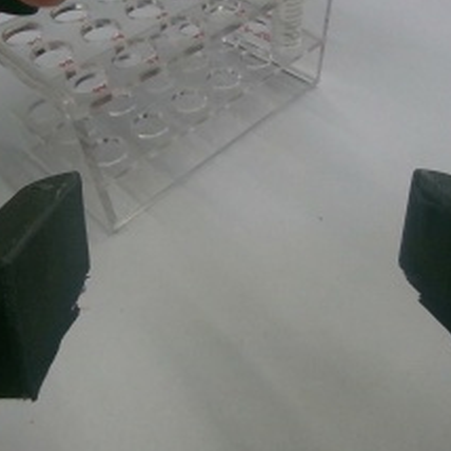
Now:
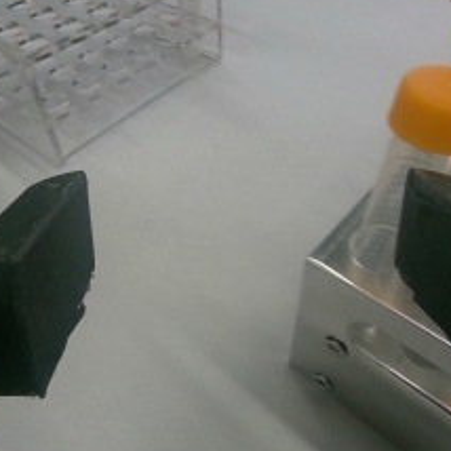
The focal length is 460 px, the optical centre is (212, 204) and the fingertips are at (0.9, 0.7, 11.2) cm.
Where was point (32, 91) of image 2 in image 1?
[78, 133]
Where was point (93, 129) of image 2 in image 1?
[160, 183]
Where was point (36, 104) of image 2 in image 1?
[83, 152]
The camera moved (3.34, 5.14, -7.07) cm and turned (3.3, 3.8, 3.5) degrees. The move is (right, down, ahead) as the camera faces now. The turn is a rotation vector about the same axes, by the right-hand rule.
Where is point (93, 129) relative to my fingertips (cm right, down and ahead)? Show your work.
Match in image 1: (160, 183)
Lens distortion: small
Corrected for the turn = (160, 183) rotated by (-3.3, -3.8, -3.5) degrees = (128, 214)
Parallax in y = 214 − 129 = 85 px
Pixels from centre = 214 − 204 = 10 px
Depth = (focal length × move down − pixels from centre × move ahead) / parallax = (460 × 5.14 − 10 × (-7.07)) / 85 = (2364.4 − (-70.7)) / 85 = 2435.1 / 85 = 28.6 cm
Right of the camera = (x − centre x) × depth / focal length = (93 − 212) × 28.6 / 460 = -7.4 cm
Down from the camera = (y − centre y) × depth / focal length = (129 − 204) × 28.6 / 460 = -4.7 cm
From the fingertips = (right, down, depth) − fingertips = (-7.4, -4.7, 28.6) − (0.9, 0.7, 11.2) = (-8.3, -5.4, 17.4) cm
Between the fingers? no
